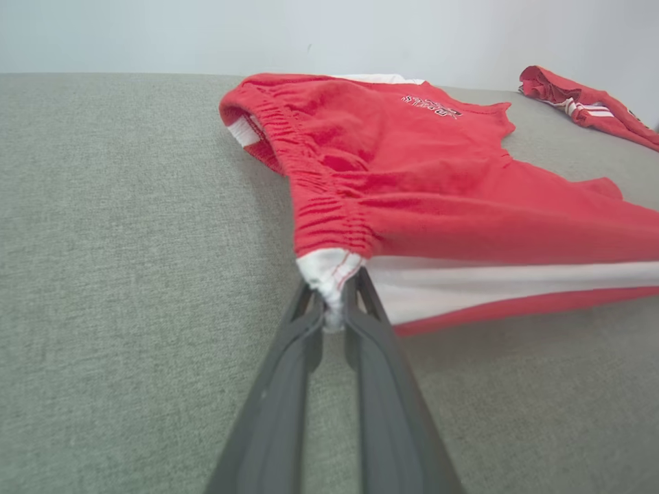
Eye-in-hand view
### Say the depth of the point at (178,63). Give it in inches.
20.0 inches.

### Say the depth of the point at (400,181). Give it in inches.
7.8 inches.

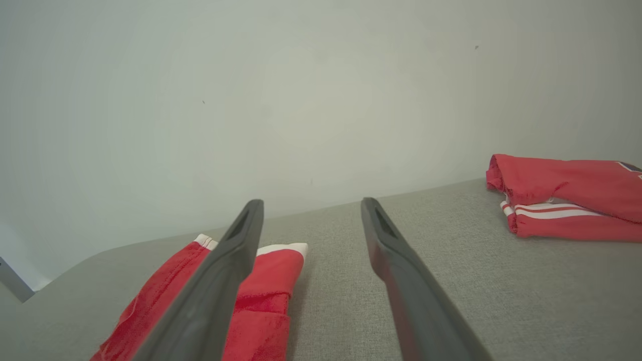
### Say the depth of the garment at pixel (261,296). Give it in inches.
8.3 inches.

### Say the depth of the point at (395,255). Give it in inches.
3.1 inches.

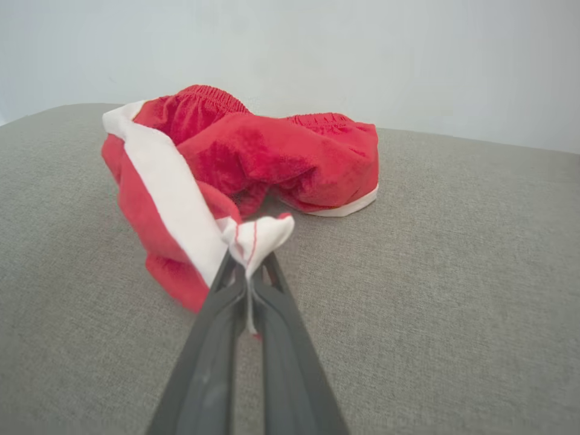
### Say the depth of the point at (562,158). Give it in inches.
14.7 inches.

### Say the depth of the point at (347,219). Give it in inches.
9.3 inches.

